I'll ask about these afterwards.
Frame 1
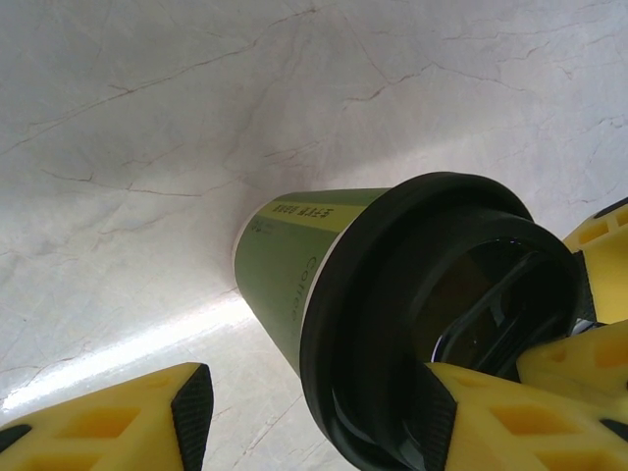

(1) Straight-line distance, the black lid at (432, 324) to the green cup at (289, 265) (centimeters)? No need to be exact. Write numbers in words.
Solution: Five centimetres
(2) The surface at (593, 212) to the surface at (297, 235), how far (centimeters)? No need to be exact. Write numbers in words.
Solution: Thirty-four centimetres
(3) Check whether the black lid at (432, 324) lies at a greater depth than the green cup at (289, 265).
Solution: Nope
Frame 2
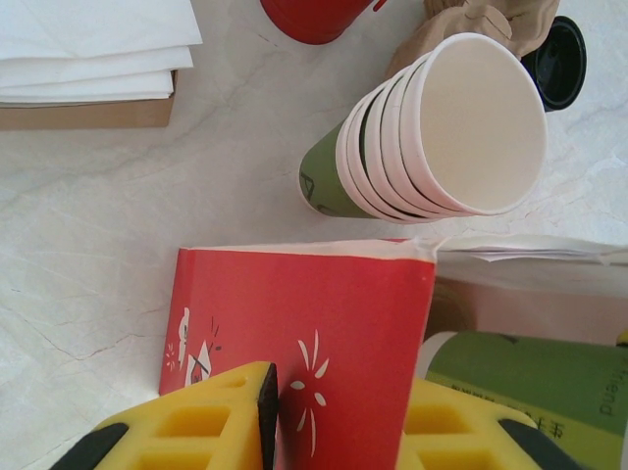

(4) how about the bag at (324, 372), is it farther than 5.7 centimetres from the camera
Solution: Yep
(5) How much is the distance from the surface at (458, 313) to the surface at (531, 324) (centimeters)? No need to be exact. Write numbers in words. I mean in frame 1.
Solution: Three centimetres
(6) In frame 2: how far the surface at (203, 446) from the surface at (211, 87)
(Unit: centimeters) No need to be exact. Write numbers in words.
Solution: Twenty-nine centimetres
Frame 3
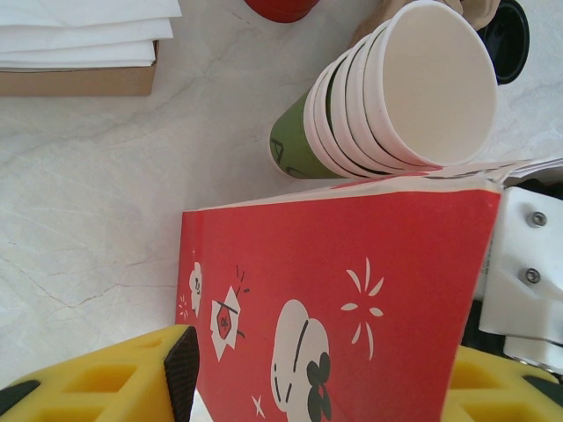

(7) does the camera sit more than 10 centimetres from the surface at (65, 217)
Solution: Yep
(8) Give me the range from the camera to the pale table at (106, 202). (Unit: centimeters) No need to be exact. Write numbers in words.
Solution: Twenty-seven centimetres
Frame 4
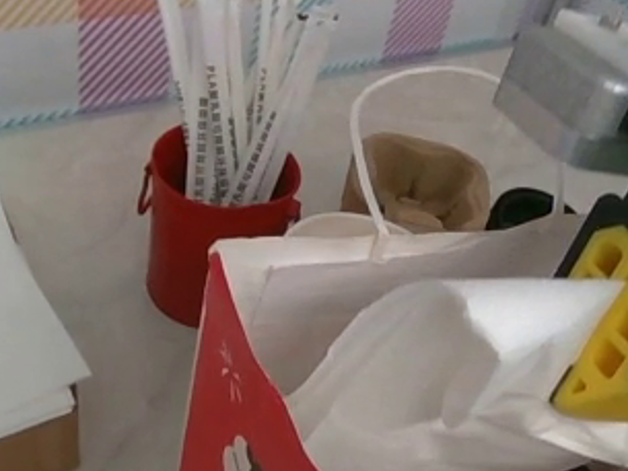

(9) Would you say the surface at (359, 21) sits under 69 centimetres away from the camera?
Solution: Nope
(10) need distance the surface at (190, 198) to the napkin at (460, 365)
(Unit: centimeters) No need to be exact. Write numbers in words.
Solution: Thirty-six centimetres
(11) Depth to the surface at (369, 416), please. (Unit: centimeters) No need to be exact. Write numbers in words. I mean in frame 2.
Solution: Six centimetres
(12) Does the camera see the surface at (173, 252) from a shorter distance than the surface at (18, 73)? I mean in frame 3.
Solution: Nope
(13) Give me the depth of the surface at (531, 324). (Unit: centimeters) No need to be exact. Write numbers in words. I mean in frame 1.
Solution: Eleven centimetres
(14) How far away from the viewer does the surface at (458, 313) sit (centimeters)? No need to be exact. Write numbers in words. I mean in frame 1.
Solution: Ten centimetres
